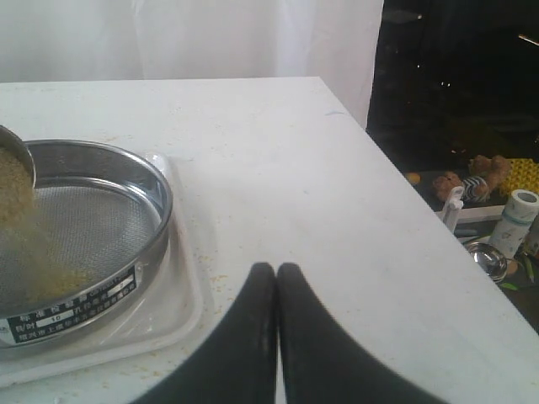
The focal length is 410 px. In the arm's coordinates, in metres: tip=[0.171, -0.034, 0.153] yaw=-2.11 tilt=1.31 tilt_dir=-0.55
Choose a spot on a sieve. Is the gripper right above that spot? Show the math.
Sieve: at (152, 211)
Spot straight below the gripper: below the picture
Error right in the picture: about -0.099 m
Error up in the picture: about 0.230 m
Picture right, in the arm's axes = (cos(yaw), sin(yaw)) = (cos(-2.11), sin(-2.11)) = (-0.513, -0.858)
Picture up, in the arm's axes = (-sin(yaw), cos(yaw)) = (0.858, -0.513)
Move = error right * picture right + error up * picture up = -0.099 * (-0.513, -0.858) + 0.230 * (0.858, -0.513) = (0.248, -0.033) m
Target = tip + move = (0.171, -0.034) + (0.248, -0.033) = (0.419, -0.067) m
Length of the move = sqrt(0.248^2 + (-0.033)^2) = 0.250 m
Lined up (within 0.02 m)? 0.250 >= 0.02, so no
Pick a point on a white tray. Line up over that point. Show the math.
White tray: at (181, 295)
Spot straight below the gripper: below the picture
Error right in the picture: about -0.057 m
Error up in the picture: about 0.137 m
Picture right, in the arm's axes = (cos(yaw), sin(yaw)) = (cos(-2.11), sin(-2.11)) = (-0.513, -0.858)
Picture up, in the arm's axes = (-sin(yaw), cos(yaw)) = (0.858, -0.513)
Move = error right * picture right + error up * picture up = -0.057 * (-0.513, -0.858) + 0.137 * (0.858, -0.513) = (0.147, -0.021) m
Target = tip + move = (0.171, -0.034) + (0.147, -0.021) = (0.318, -0.055) m
Length of the move = sqrt(0.147^2 + (-0.021)^2) = 0.148 m
Lined up before moving (within 0.02 m)? 0.148 >= 0.02, so no
